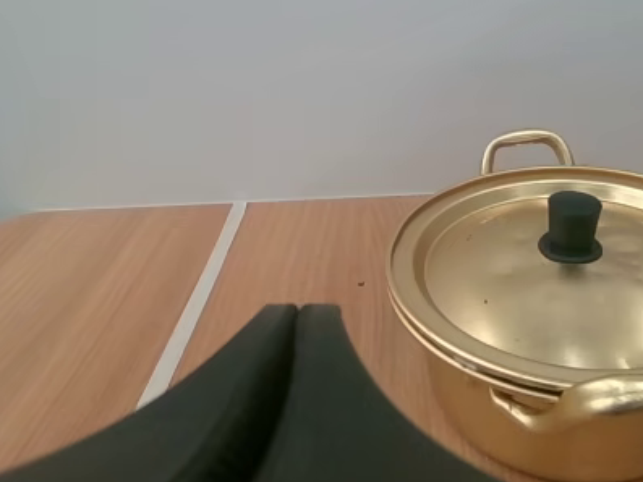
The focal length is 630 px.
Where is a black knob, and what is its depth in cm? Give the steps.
Pixel: (569, 227)
Edge pixels: (570, 191), (570, 264)
Size in pixels = 264 - 191 = 73 px
Physical size: about 3.1 cm
Distance = focal length * physical size / size in pixels = 630 * 3.1 / 73 = 26.8 cm
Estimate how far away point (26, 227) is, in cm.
50.7
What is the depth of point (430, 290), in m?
0.278
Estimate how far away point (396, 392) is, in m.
0.315
